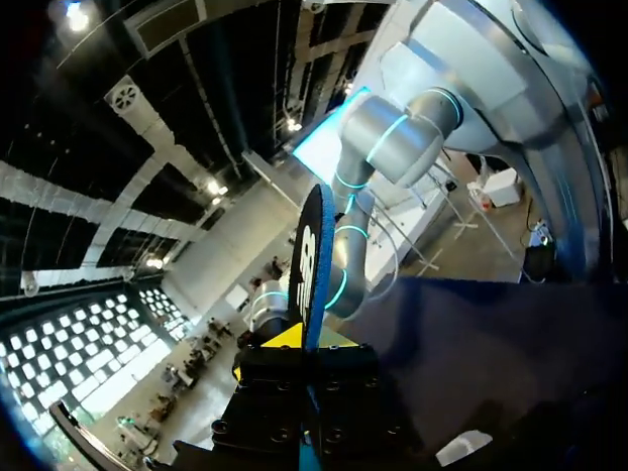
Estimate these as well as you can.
Less than 3 feet between the lens and the spot at pixel [486, 226]? (Y/N)
N
am i right that the spot at pixel [404, 201] is further from camera than the spot at pixel [271, 271]
(Y/N)
N
Which one's nearer, the spot at pixel [448, 323] or the spot at pixel [236, 314]? Use a full sentence.
The spot at pixel [448, 323] and the spot at pixel [236, 314] differ in depth, and the closer of them is the spot at pixel [448, 323].
Camera-to-spot at pixel [480, 330] range (feet)? No need to be exact. Use a full sentence.
From where the picture was taken, the spot at pixel [480, 330] is about 1 foot away.
How far do you reckon the spot at pixel [480, 330] is from the spot at pixel [430, 267] (feet)? No need to be exact. Use a full sentence.
The spot at pixel [480, 330] and the spot at pixel [430, 267] are 6 feet apart.
